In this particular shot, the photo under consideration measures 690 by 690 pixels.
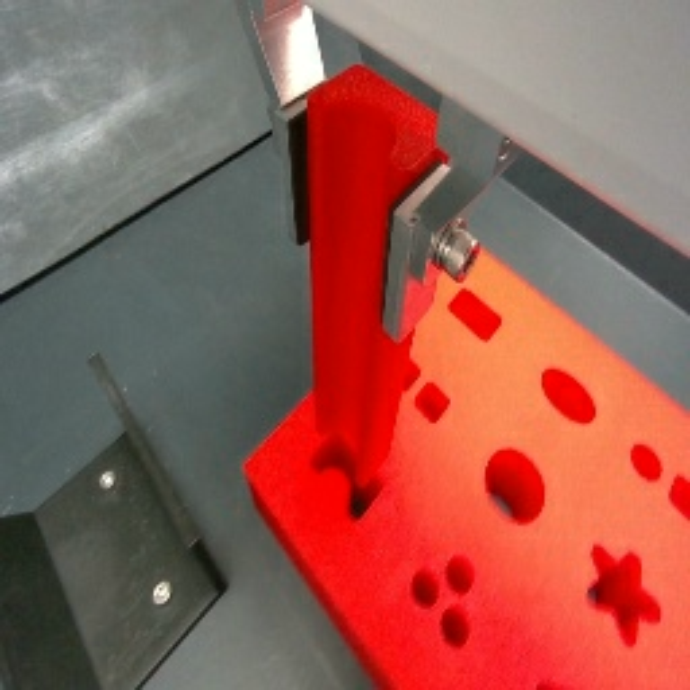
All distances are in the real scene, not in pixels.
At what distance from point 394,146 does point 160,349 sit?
0.285 meters

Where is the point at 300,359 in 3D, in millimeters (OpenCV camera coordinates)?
(-30, 9, 351)

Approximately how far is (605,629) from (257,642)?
194mm

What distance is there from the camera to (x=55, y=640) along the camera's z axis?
0.784 ft

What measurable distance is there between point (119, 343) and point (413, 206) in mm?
313

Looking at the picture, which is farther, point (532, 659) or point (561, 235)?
point (561, 235)

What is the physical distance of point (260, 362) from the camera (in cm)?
34.9

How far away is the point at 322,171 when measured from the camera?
142 mm

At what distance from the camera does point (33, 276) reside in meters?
0.382

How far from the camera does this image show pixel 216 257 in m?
0.404

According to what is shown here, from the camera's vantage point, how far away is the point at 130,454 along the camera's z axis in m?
0.302

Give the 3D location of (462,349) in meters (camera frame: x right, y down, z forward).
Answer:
(0.088, 0.002, 0.296)

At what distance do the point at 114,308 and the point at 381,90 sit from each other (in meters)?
0.323

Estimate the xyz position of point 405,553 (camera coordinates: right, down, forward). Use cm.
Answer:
(3.8, 8.7, 23.2)

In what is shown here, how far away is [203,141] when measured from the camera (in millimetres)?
452

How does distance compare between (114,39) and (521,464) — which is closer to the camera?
(521,464)

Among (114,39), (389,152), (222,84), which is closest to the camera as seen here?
(389,152)

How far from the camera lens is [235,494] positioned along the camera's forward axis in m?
0.298

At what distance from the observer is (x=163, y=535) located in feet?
0.908

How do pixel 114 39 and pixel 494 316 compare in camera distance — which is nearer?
pixel 494 316

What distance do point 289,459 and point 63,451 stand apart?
18.3 centimetres

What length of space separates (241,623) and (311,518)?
74mm

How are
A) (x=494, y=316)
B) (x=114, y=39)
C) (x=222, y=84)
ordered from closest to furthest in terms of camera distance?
(x=494, y=316)
(x=114, y=39)
(x=222, y=84)
